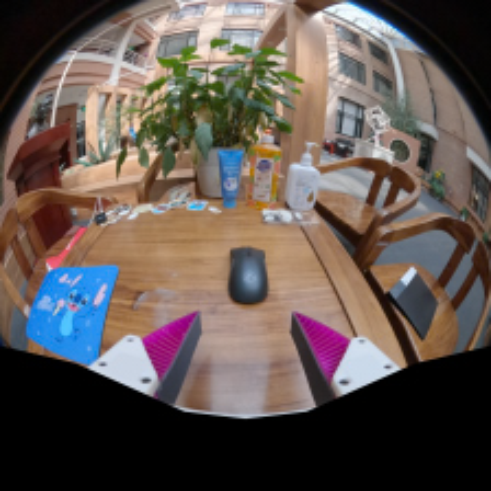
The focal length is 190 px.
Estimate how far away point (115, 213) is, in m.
0.477
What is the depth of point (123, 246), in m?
0.361
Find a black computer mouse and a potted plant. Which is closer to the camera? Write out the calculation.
Black computer mouse: at (248, 281), depth ~ 27.2 cm
Potted plant: at (196, 112), depth ~ 68.3 cm
Comparison: 27.2 < 68.3
Closer to the camera: black computer mouse
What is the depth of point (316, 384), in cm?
7.6
